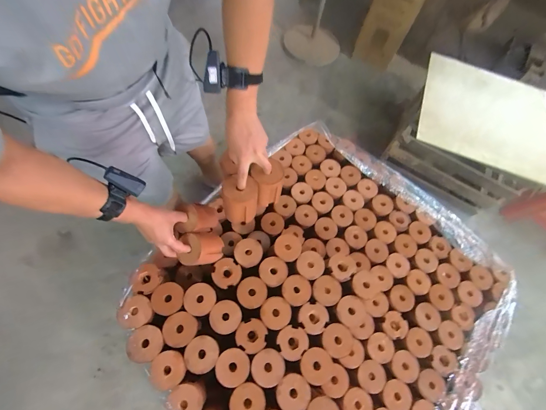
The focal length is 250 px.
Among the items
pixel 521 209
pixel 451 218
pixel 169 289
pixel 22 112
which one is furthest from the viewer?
pixel 521 209

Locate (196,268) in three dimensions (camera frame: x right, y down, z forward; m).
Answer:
(-0.229, 0.189, 0.759)

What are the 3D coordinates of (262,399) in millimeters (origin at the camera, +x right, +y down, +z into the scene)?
(-23, 437, 573)

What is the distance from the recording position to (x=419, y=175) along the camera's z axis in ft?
4.241

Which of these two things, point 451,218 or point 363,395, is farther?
point 451,218

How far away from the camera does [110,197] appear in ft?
1.551

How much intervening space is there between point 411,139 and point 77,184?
4.166 feet

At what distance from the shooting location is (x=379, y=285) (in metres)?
0.717

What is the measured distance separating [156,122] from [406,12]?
4.963 ft

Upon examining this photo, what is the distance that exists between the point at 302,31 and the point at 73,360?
2.003 meters

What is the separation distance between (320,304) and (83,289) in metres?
0.979

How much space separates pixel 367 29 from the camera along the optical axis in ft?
4.866

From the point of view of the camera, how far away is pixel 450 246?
0.866 metres

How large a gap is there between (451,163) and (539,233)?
78.2cm

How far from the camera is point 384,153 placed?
52.64 inches

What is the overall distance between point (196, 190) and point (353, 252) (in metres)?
0.755

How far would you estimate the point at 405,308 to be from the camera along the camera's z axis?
0.774 metres

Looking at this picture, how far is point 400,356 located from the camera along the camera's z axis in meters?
0.713

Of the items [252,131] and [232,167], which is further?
[232,167]

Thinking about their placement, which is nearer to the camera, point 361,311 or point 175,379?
point 175,379

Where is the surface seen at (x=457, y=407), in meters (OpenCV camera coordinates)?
(0.491, 0.539, 0.677)

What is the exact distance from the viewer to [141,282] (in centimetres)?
64.4

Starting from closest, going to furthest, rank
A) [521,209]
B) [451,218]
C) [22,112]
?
[22,112]
[451,218]
[521,209]
